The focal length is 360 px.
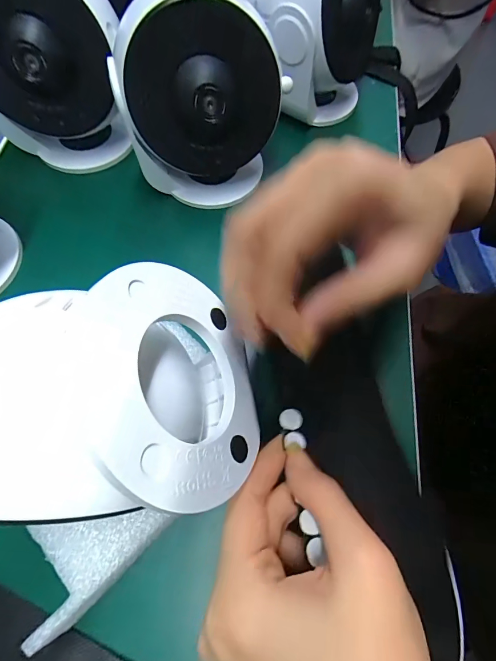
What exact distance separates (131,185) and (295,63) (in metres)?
0.167

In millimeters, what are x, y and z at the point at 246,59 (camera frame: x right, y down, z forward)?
(0, -165, 217)

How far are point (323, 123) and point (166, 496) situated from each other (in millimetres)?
338

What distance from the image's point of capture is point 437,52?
2.158 feet

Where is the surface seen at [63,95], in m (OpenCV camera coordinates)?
(-0.128, -0.165, 0.261)

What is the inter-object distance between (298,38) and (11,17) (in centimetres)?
18.5

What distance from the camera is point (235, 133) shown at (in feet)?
0.784

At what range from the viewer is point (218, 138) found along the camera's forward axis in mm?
242

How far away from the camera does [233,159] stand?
0.260 metres

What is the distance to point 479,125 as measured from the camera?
94.8cm

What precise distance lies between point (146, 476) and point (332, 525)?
0.219 feet

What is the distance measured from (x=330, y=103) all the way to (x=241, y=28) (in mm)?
156

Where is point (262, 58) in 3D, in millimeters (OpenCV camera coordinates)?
(10, -167, 218)

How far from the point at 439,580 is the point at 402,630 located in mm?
261

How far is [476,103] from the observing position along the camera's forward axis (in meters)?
0.871

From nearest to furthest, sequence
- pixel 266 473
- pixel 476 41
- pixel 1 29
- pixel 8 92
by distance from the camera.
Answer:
pixel 266 473
pixel 1 29
pixel 8 92
pixel 476 41

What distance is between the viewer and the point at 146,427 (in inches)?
4.16

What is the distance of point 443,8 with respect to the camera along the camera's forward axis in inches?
23.44

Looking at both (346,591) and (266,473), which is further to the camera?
(266,473)

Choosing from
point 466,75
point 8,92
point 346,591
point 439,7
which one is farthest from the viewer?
point 466,75

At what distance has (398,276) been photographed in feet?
0.427

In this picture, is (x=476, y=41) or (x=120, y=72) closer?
(x=120, y=72)

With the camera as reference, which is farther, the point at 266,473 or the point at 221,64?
the point at 221,64
